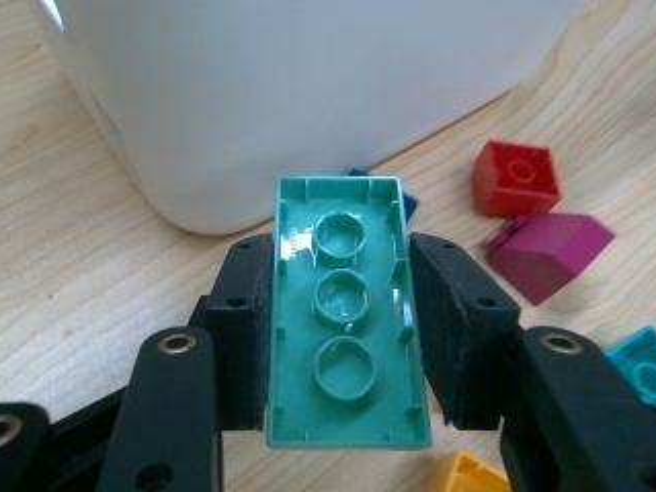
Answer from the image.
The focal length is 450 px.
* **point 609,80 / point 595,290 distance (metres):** 0.163
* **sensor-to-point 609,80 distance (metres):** 0.299
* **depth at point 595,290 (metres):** 0.215
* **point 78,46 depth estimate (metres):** 0.121
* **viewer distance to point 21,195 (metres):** 0.197
